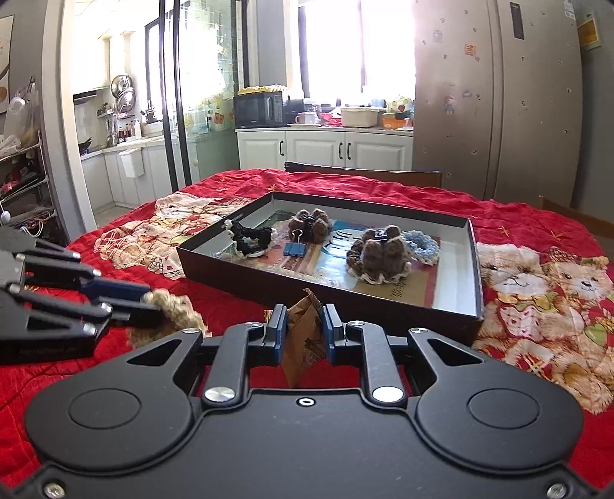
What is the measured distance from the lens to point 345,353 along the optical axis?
0.320 feet

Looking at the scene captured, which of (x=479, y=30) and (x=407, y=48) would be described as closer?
(x=479, y=30)

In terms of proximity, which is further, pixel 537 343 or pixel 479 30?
pixel 479 30

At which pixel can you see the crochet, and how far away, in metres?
[177, 311], 0.183 metres

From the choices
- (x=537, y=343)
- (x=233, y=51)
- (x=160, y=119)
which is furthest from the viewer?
(x=160, y=119)

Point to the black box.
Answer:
(476, 269)

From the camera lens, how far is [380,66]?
1.863 metres

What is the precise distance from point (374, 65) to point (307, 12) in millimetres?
800

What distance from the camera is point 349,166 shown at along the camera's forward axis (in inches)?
72.88

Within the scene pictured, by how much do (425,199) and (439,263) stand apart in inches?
9.57

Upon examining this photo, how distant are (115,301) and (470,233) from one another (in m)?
0.381

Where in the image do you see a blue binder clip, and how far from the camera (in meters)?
(296, 248), 0.356 meters

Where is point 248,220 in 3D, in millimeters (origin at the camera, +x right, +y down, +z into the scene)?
(-87, -32, 428)

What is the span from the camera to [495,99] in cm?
99.1

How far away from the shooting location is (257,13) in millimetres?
1937

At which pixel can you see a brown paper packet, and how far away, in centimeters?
[303, 334], 14.1 centimeters

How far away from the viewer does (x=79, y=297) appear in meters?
0.281

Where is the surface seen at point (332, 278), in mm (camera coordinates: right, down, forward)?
(29, 40, 307)

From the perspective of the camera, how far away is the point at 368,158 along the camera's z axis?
177.6 centimetres

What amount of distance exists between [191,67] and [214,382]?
234.2 cm

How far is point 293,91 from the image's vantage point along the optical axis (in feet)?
6.712
